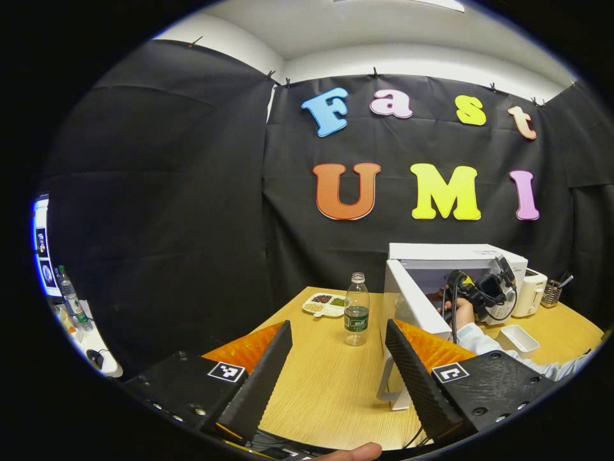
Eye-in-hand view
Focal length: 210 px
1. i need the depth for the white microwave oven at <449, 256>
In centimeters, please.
41.6 cm.
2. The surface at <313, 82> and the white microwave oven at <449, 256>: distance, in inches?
46.7 in.
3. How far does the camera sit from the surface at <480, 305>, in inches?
10.4 in.
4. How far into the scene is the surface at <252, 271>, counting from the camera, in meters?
0.861 m.
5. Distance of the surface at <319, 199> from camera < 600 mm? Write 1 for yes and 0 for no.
0
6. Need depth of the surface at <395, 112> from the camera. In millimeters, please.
781 mm.
